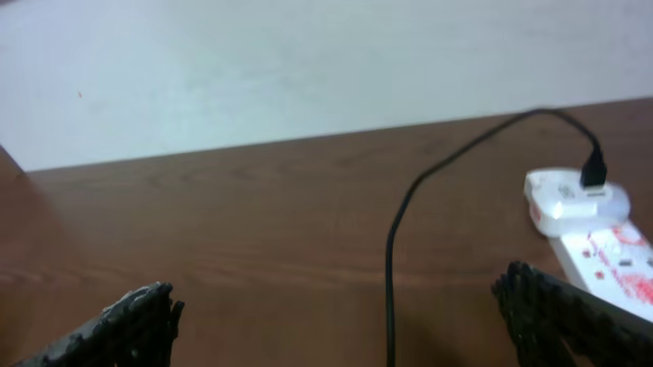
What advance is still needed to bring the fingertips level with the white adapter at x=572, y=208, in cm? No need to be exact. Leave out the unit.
18

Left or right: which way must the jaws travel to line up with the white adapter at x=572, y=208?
right

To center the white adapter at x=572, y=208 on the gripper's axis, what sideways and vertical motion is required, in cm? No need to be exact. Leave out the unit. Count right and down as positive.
[22, 7]

